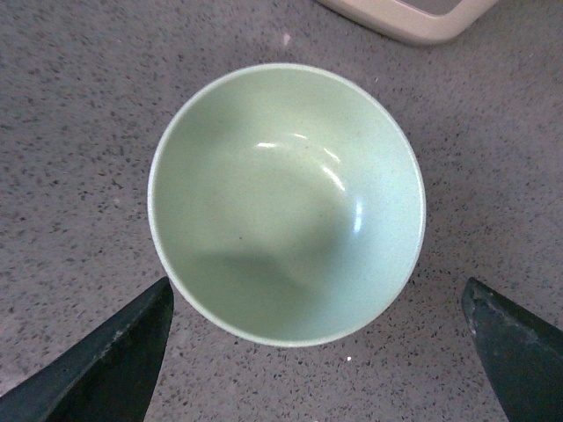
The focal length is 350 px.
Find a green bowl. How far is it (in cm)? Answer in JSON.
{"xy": [288, 206], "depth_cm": 20.5}
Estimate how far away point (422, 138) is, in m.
0.26
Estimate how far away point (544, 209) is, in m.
0.27
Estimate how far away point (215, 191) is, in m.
0.19
